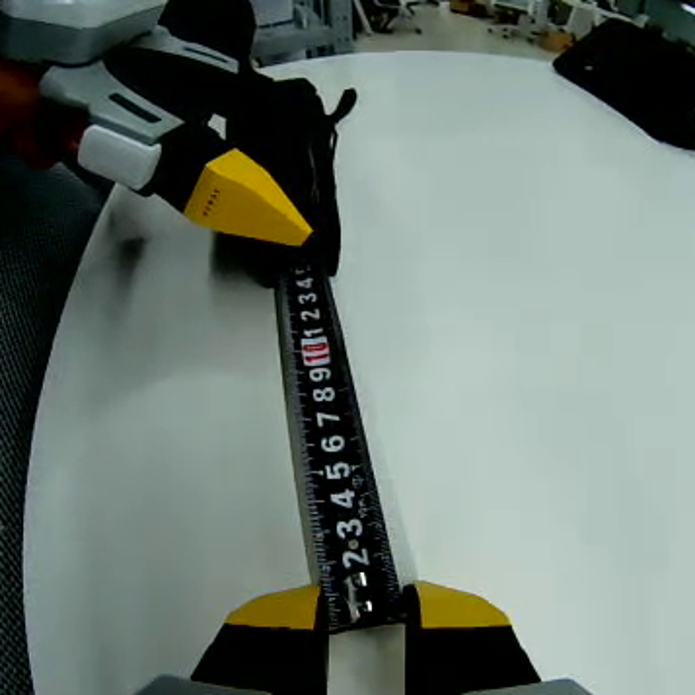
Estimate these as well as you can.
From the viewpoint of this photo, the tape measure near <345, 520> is 116 millimeters away.
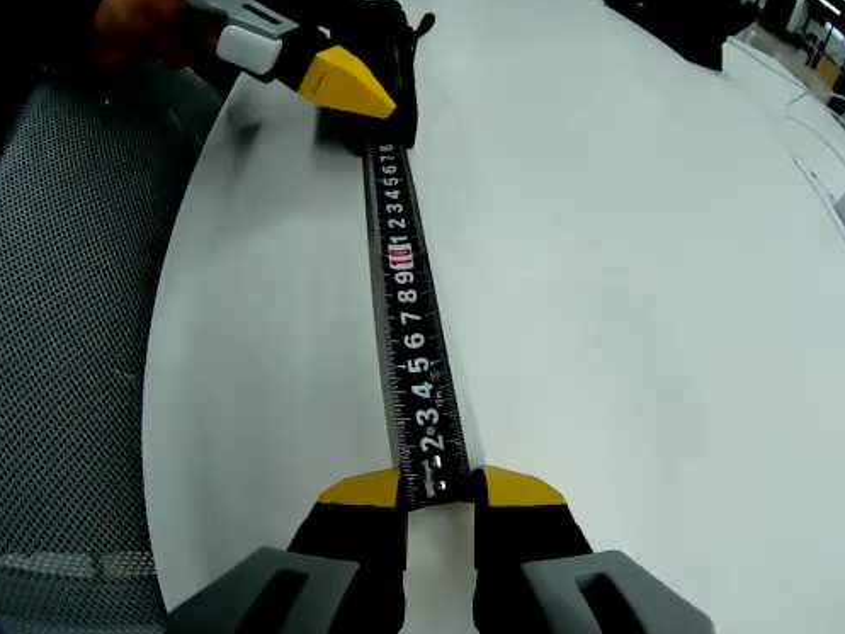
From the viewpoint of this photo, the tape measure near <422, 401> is 118 millimeters away.
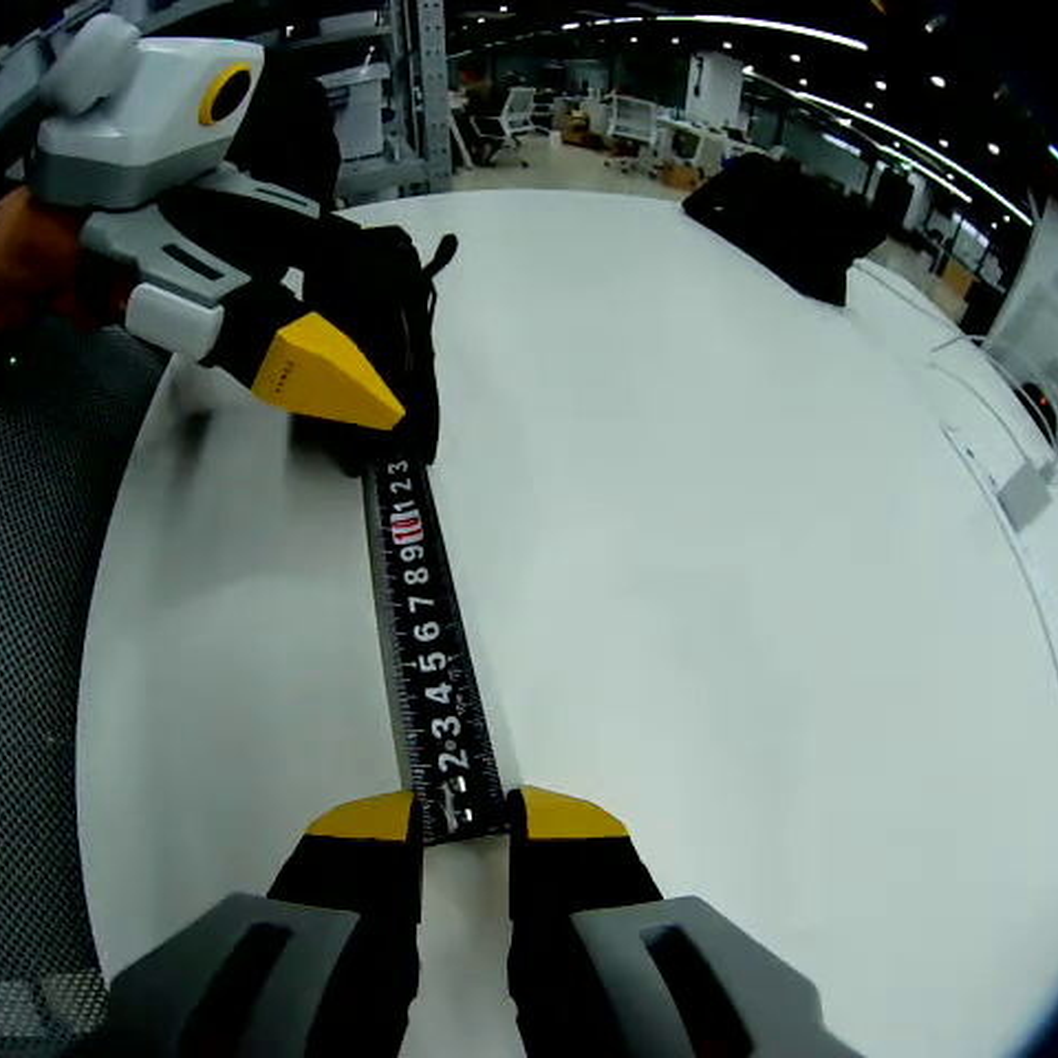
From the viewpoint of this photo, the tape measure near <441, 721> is 116 millimeters away.
